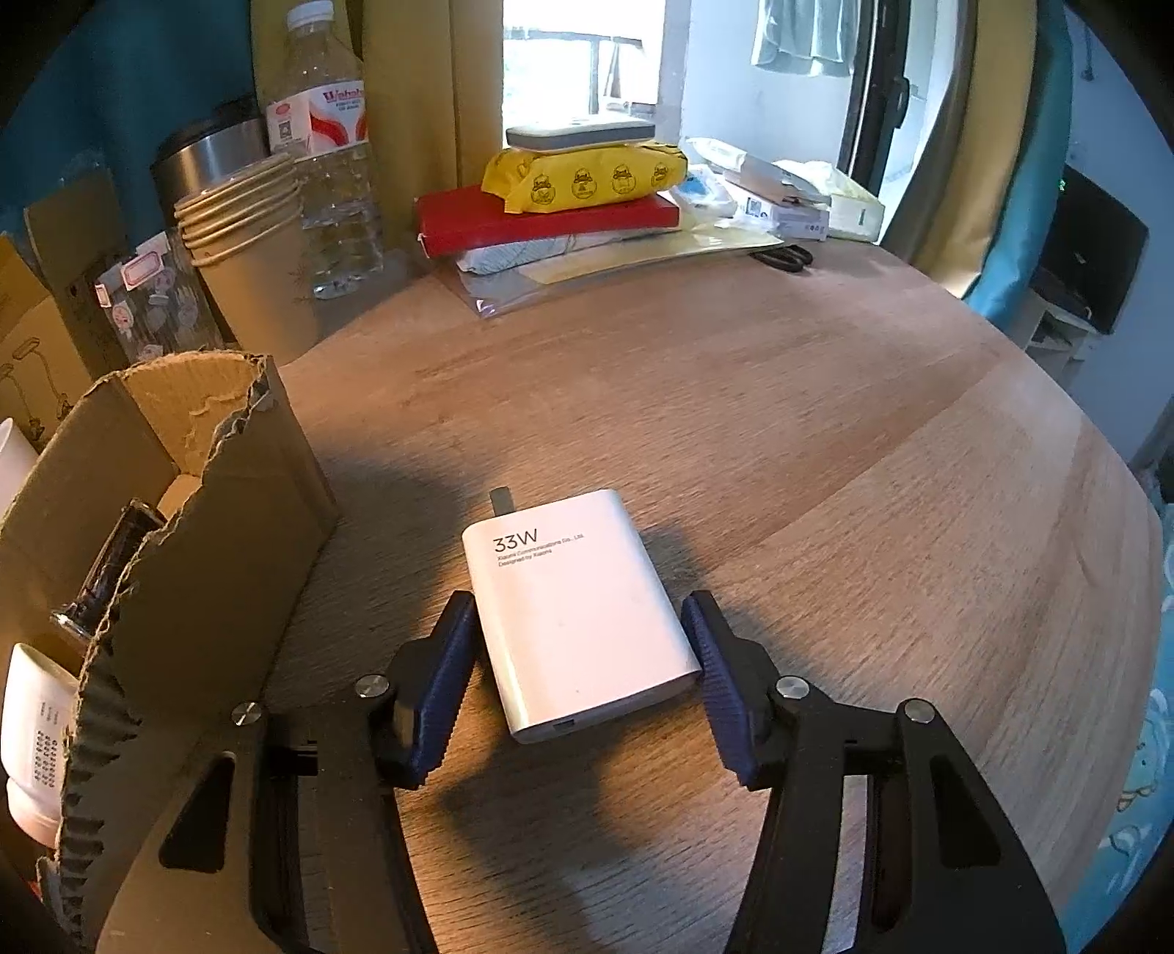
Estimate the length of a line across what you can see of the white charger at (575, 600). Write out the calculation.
Physical span ~ 4.4 cm
Edge pixels: (483, 629), (656, 575)
Span in the image = sqrt((656 - 483)**2 + (629 - 575)**2) = 181 px
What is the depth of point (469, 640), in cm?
10.2
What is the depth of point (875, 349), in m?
0.226
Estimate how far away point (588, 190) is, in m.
0.252
